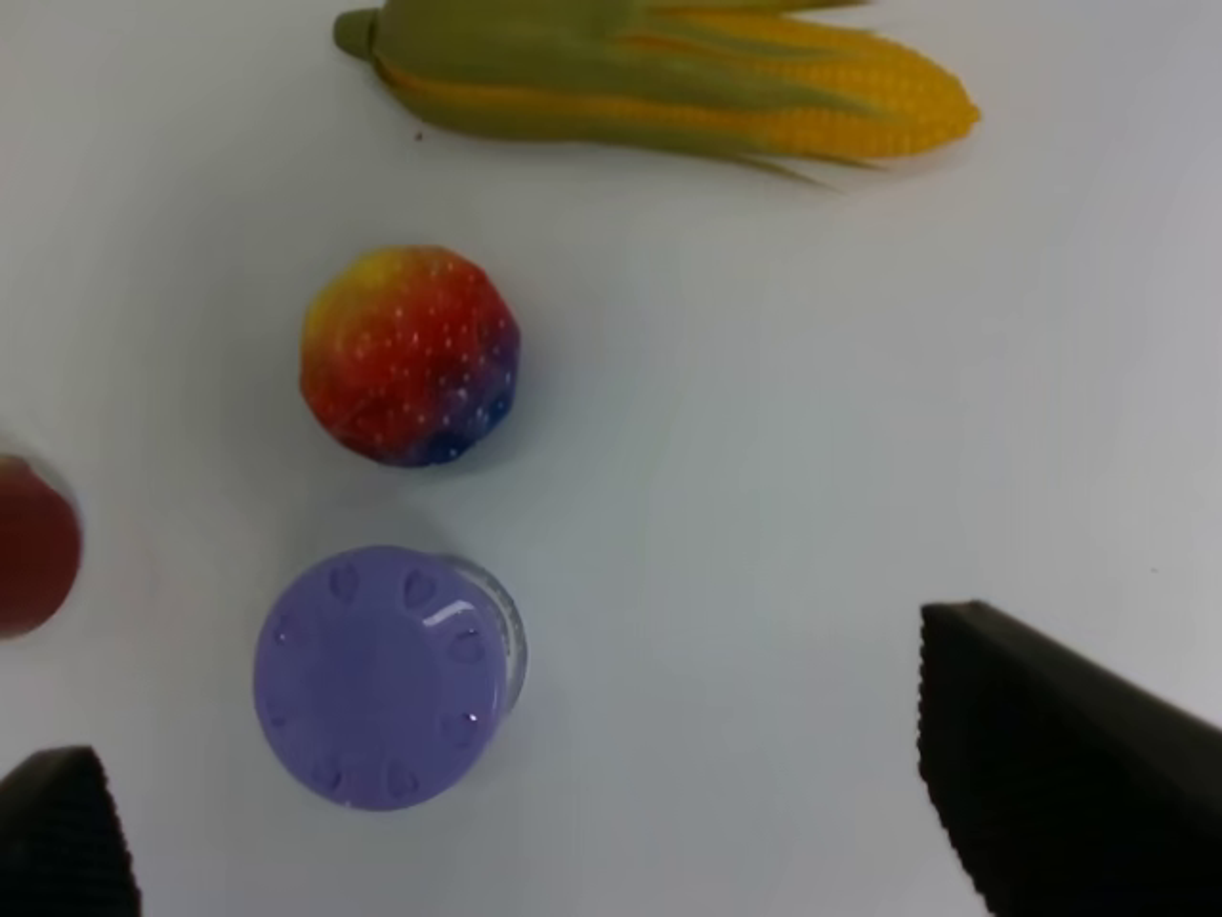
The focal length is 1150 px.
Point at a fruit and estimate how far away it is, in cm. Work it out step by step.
Location: (411, 356)
Edges: (300, 355), (518, 355)
Apparent size = 518 − 300 = 218 px
Actual size ≈ 6.6 cm
Distance = focal length × actual size / apparent size = 1150 × 6.6 / 218 = 34.8 cm
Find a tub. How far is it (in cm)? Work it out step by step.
Location: (380, 677)
Edges: (277, 602), (490, 740)
Apparent size = √((490 − 277)² + (740 − 602)²) = 254 px
Actual size ≈ 7.9 cm
Distance = focal length × actual size / apparent size = 1150 × 7.9 / 254 = 35.8 cm
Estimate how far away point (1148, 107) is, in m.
0.356
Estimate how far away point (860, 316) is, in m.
0.371
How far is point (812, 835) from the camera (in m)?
0.365
